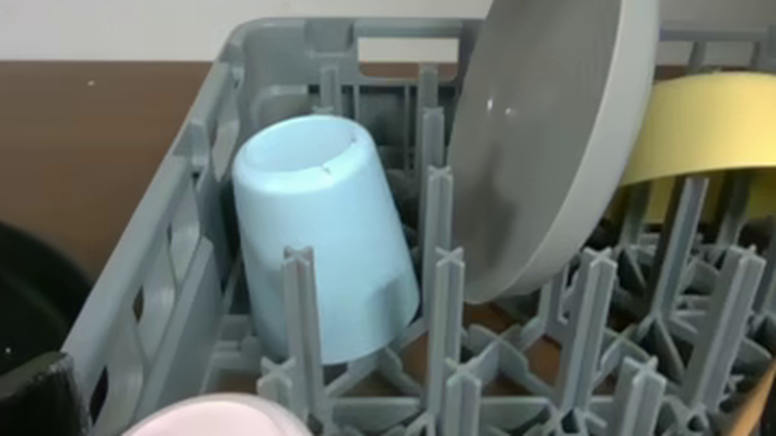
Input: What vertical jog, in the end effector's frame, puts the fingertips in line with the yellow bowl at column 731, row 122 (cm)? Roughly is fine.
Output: Down 4 cm.
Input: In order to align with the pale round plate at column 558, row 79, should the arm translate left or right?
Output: Right.
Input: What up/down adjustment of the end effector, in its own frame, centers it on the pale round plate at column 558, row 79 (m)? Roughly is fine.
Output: Down 0.05 m.
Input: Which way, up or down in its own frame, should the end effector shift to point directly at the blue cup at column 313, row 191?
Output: Down.
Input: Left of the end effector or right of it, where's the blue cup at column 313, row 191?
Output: Left.
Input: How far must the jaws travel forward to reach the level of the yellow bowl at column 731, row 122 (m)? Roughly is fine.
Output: 0.20 m.
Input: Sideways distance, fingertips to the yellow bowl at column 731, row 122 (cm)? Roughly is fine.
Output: Right 13 cm.
